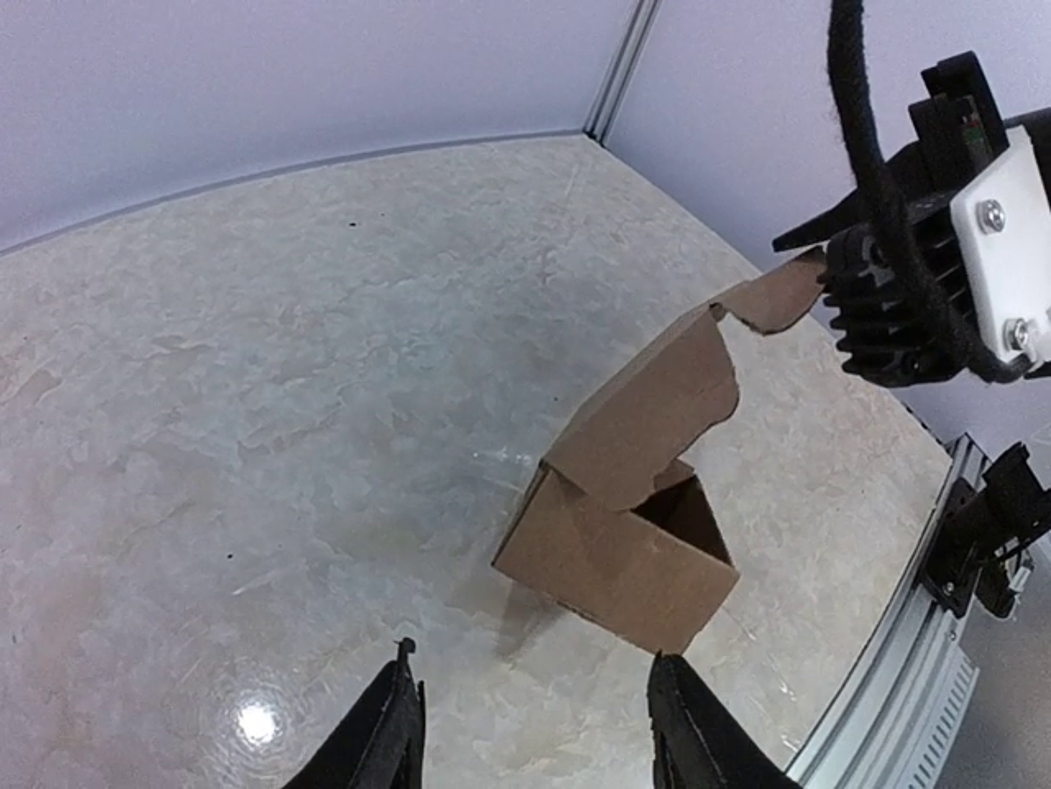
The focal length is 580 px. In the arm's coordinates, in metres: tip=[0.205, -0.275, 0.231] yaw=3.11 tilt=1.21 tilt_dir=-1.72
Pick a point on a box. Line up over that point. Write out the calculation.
Box: pixel (616, 567)
Where the gripper would land: (411, 775)
Error right in the image ≈ 0.067 m
Error up in the image ≈ 0.076 m
Image right, in the arm's axes = (cos(yaw), sin(yaw)) = (cos(3.11), sin(3.11)) = (-1.000, 0.032)
Image up, in the arm's axes = (-sin(yaw), cos(yaw)) = (-0.032, -1.000)
Move = error right × image right + error up × image up = 0.067 × (-1.000, 0.032) + 0.076 × (-0.032, -1.000) = (-0.069, -0.074) m
New position = tip + move = (0.205, -0.275) + (-0.069, -0.074) = (0.136, -0.349) m
Length of the move = √((-0.069)² + (-0.074)²) = 0.101 m
Lined up before moving (within 0.02 m)? 0.101 ≥ 0.02, so no
